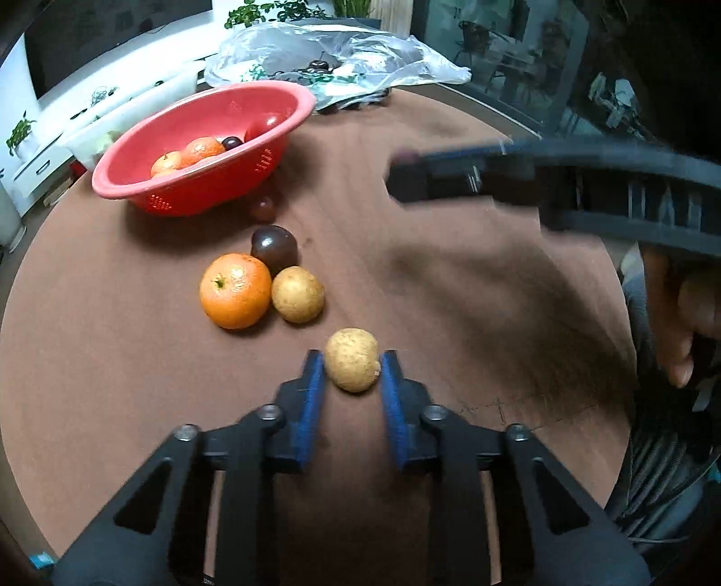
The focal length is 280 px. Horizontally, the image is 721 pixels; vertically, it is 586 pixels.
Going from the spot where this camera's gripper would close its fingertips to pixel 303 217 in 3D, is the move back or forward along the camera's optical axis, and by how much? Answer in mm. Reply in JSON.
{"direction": "forward", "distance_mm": 50}

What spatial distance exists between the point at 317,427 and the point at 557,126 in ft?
7.417

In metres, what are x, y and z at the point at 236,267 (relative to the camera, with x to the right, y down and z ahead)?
(-0.054, -0.010, 0.123)

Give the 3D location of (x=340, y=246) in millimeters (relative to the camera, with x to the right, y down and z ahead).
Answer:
(-7, -26, 168)

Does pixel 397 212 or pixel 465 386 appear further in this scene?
pixel 397 212

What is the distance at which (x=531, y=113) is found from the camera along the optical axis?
1.452m

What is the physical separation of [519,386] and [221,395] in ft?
0.499

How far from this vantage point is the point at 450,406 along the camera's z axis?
0.118 m

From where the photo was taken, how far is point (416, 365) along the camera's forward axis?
12.9cm

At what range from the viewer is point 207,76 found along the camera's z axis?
9.07 inches

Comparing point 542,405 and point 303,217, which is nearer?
point 542,405

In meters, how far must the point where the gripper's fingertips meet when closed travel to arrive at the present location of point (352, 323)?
0.020

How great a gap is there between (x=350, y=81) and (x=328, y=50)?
0.479ft

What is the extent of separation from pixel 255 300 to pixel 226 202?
0.355 feet

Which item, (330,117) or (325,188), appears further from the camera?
(330,117)

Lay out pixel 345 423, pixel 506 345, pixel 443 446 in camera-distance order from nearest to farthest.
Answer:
pixel 443 446 < pixel 345 423 < pixel 506 345

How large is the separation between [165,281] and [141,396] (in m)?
0.074

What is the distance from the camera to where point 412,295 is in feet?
0.496

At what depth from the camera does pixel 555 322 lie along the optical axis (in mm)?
143

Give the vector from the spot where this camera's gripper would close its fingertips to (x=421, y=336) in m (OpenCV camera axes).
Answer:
(0.036, -0.011, 0.007)

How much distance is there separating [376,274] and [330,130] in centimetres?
19.1

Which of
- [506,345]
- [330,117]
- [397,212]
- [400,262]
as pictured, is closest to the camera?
[506,345]

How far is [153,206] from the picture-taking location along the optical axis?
0.491 ft

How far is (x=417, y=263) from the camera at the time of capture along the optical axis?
16.3 centimetres

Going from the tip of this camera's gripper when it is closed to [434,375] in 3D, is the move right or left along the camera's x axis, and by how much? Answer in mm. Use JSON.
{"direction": "right", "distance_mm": 40}

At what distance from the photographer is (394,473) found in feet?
0.331

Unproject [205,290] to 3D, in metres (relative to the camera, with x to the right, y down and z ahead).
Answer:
(-0.070, 0.000, 0.120)
